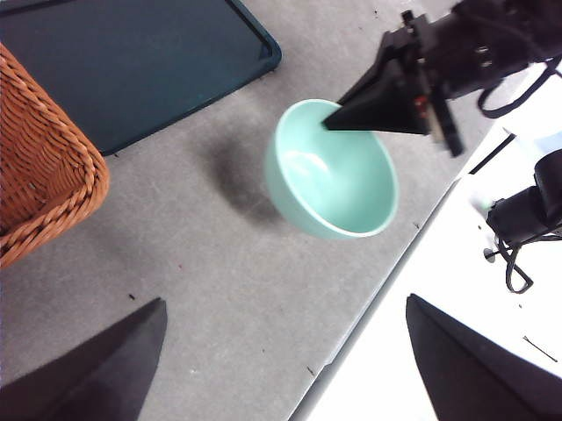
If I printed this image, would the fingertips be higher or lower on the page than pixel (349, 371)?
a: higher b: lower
a
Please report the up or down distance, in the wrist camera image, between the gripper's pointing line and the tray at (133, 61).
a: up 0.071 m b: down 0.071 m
a
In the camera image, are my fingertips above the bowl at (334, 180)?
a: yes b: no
b
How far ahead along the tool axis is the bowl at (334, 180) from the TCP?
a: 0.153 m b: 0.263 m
b
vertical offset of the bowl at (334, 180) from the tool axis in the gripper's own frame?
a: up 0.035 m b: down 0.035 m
b
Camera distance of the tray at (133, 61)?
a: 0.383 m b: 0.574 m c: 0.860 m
a
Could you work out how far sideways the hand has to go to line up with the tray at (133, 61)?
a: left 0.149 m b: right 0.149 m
a
